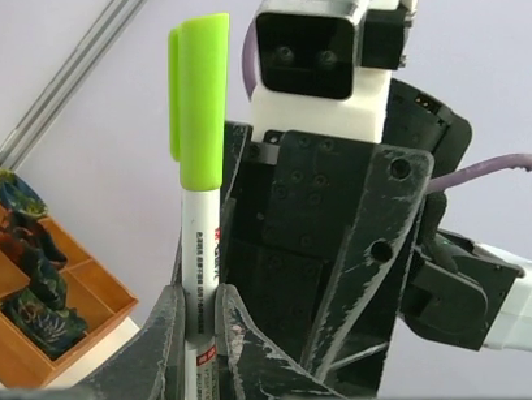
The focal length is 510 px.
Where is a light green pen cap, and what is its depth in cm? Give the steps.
Pixel: (197, 68)
Edges: (198, 17), (198, 190)
Span in pixels = 190 - 17 = 173 px
Actual span ≈ 4.0 cm
Depth = focal length * actual span / span in pixels = 510 * 4.0 / 173 = 11.8 cm
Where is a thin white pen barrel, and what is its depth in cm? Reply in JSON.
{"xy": [199, 206], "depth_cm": 13.0}
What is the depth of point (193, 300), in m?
0.14
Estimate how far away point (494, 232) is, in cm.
69.8
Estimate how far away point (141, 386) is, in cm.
7.9
